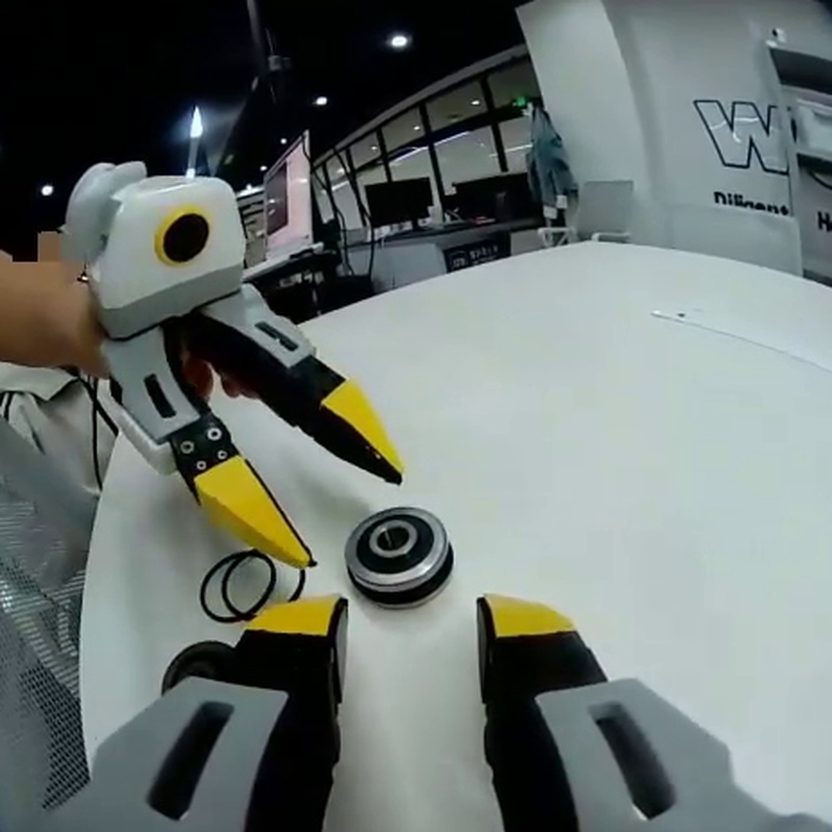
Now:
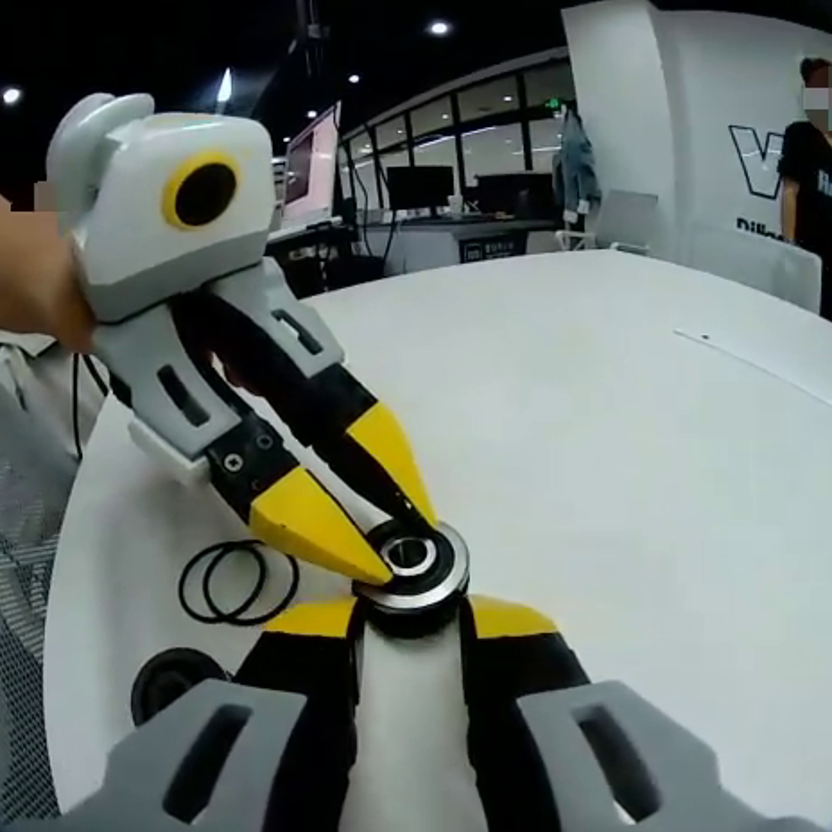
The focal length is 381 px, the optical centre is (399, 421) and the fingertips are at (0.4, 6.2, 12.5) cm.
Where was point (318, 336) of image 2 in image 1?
[294, 337]
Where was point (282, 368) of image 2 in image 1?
[267, 364]
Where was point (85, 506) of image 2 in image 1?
[108, 530]
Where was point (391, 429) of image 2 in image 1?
[360, 400]
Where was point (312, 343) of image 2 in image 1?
[290, 343]
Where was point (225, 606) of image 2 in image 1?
[242, 606]
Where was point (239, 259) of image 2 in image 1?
[221, 288]
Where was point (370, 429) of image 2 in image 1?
[340, 402]
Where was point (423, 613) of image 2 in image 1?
[408, 588]
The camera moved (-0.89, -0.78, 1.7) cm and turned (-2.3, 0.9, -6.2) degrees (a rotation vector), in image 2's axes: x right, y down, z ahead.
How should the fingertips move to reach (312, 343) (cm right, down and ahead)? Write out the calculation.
Same point in image 1: (290, 343)
Lens distortion: too large to triangulate
Estimated depth ≈ 14.2 cm
Right of the camera = (x − centre x) × depth ÷ focal length = (312 − 399) × 14.2 ÷ 381 = -3.2 cm
Down from the camera = (y − centre y) × depth ÷ focal length = (343 − 421) × 14.2 ÷ 381 = -2.9 cm
From the fingertips = (right, down, depth) − fingertips = (-3.2, -2.9, 14.2) − (0.4, 6.2, 12.5) = (-3.6, -9.1, 1.7) cm
Would the fingertips close on that exact spot? no
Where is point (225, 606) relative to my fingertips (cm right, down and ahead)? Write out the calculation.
Same point in image 1: (242, 606)
Lens distortion: too large to triangulate
Estimated depth ≈ 13.2 cm
Right of the camera ≈ -7.2 cm
Down from the camera ≈ 7.7 cm
From the fingertips = (right, down, depth) − fingertips = (-7.2, 7.7, 13.2) − (0.4, 6.2, 12.5) = (-7.6, 1.5, 0.7) cm
Would the fingertips close on that exact spot? no
